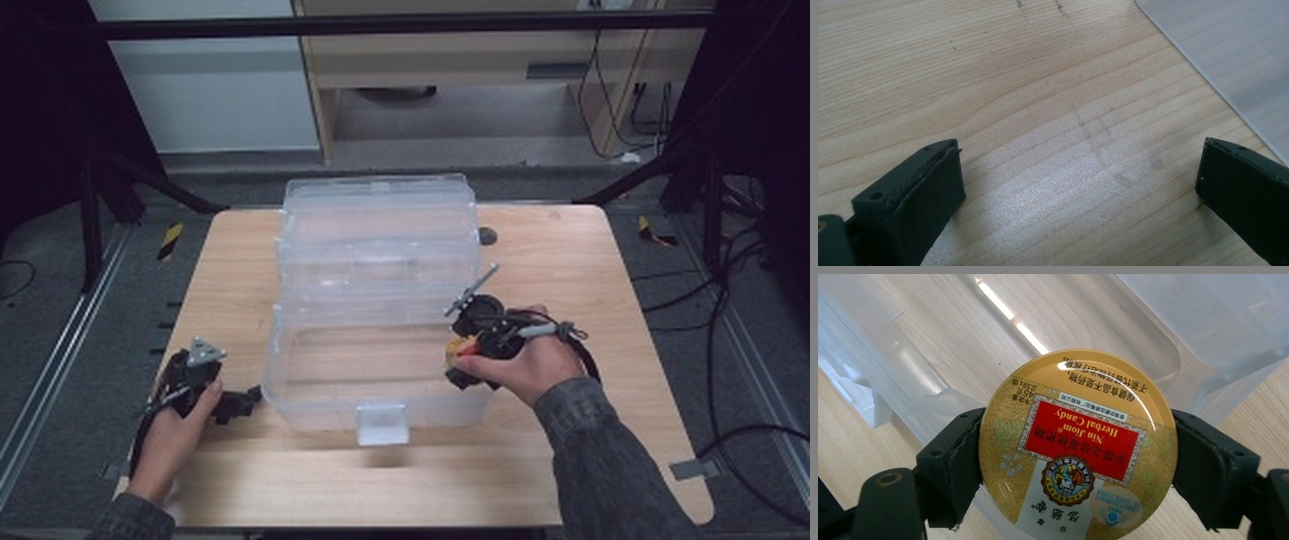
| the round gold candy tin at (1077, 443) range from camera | 0.08 m |
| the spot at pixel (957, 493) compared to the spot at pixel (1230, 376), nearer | the spot at pixel (957, 493) |
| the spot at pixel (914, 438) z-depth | 0.21 m |
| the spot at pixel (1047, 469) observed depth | 0.08 m |
